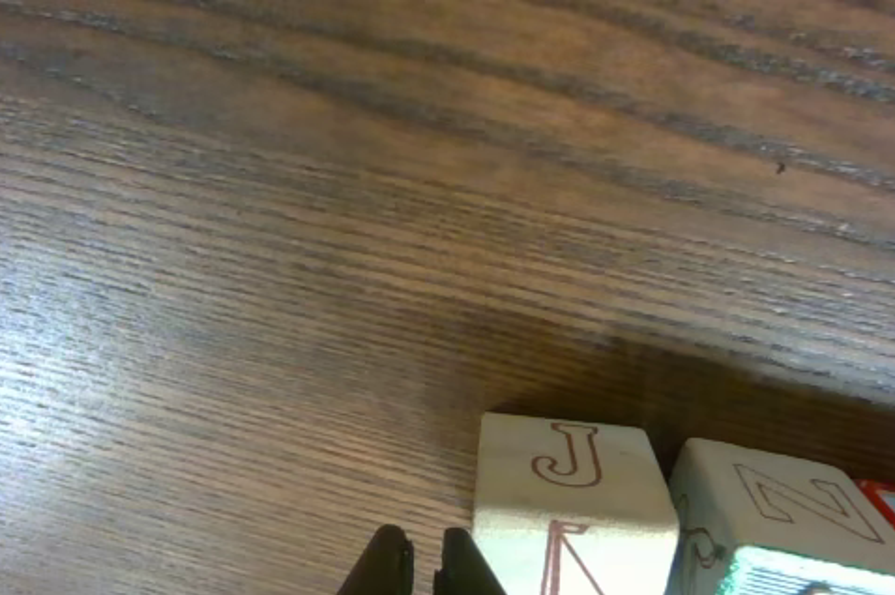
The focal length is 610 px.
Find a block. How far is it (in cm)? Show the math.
Location: (577, 522)
Edge pixels: (474, 528), (675, 549)
Size in the image = sqrt((675 - 474)**2 + (549 - 528)**2) = 202 px
Real size ~ 3.0 cm
Distance = focal length * real size / size in the image = 610 * 3.0 / 202 = 9.1 cm
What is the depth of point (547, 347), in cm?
11.1
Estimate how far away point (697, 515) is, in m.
0.100
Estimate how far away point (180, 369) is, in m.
0.125
